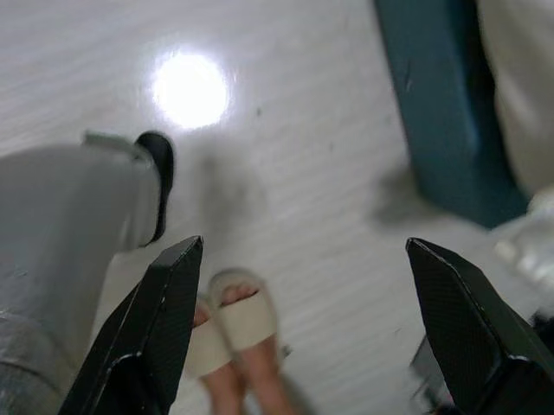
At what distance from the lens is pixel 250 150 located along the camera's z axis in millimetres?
591

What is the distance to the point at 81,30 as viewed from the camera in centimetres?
52.2

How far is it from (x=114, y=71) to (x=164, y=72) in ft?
0.25

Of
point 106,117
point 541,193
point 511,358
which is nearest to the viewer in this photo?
point 511,358

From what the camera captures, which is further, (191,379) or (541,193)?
(191,379)

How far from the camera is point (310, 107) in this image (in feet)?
1.95

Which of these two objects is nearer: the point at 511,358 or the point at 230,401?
the point at 511,358

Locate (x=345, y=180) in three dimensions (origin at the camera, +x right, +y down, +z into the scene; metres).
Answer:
(0.121, -0.041, 0.625)

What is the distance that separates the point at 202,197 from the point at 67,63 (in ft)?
0.93

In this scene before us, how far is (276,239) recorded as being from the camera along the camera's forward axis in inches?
24.76

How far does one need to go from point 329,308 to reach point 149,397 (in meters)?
0.65

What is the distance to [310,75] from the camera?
581 millimetres

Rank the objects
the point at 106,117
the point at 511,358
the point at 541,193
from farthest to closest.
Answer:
the point at 106,117, the point at 541,193, the point at 511,358

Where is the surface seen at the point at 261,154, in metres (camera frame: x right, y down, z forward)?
(-0.027, -0.083, 0.595)

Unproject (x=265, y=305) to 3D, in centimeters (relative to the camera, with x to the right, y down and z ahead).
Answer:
(-2.1, 17.9, 61.2)

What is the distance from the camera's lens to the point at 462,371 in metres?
0.08

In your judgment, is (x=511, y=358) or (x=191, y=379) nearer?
(x=511, y=358)

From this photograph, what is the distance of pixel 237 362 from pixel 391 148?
46.6 cm

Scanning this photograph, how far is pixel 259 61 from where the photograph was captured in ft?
1.87

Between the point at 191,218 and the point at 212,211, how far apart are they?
0.119 feet

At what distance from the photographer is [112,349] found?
6.7 cm

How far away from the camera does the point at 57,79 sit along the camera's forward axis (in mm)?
527

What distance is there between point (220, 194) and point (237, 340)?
0.820 ft
